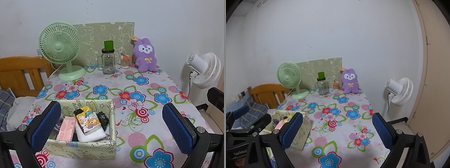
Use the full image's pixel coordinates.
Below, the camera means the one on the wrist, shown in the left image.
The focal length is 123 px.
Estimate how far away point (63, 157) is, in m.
0.256
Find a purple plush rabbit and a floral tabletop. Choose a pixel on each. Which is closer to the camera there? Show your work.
Purple plush rabbit: pixel (144, 55), depth ≈ 70.4 cm
Floral tabletop: pixel (149, 87), depth ≈ 56.8 cm
Comparison: 56.8 < 70.4
Closer to the camera: floral tabletop
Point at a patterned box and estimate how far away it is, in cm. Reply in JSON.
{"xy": [81, 147], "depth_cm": 22.5}
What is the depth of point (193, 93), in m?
1.061
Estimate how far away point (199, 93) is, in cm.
107.4
